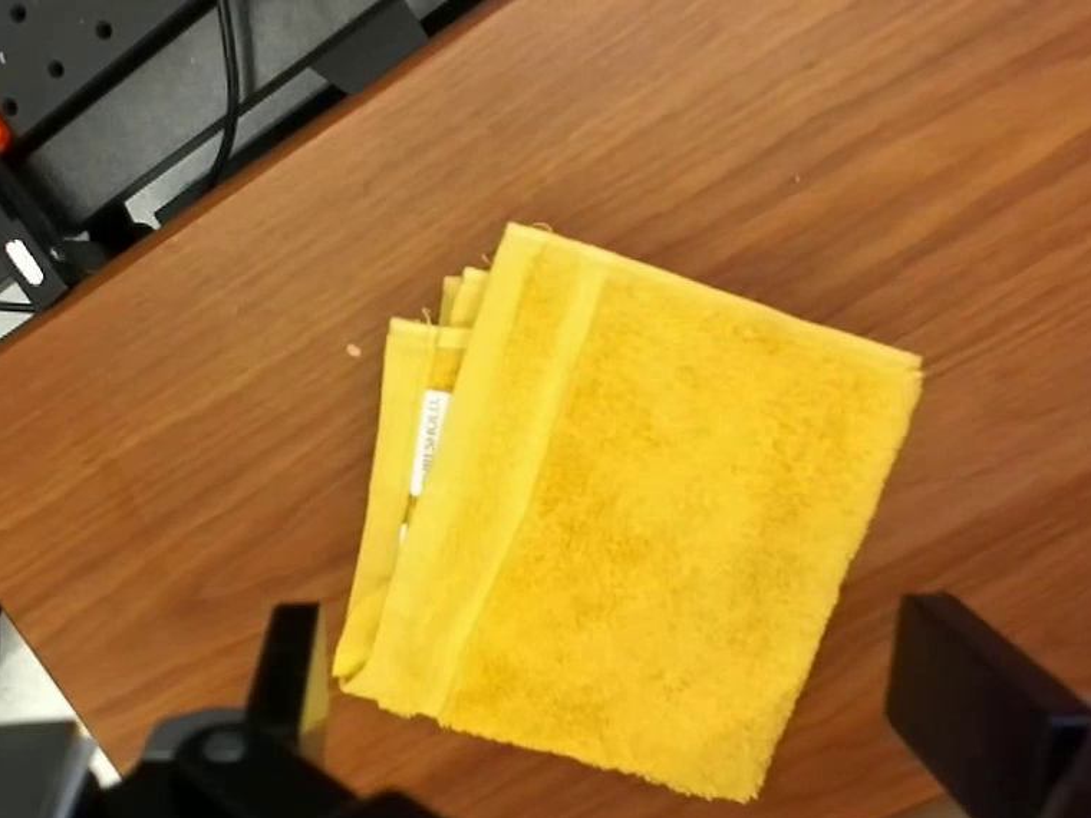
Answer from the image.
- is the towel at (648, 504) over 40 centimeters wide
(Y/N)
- N
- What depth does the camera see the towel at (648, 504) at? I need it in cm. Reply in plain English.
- The photo places the towel at (648, 504) at a depth of 39.5 centimeters.
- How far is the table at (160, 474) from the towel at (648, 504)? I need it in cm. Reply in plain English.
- A string stretched from the table at (160, 474) to the towel at (648, 504) would measure 19.6 centimeters.
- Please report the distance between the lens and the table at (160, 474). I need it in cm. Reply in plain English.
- The depth of the table at (160, 474) is 43.2 centimeters.
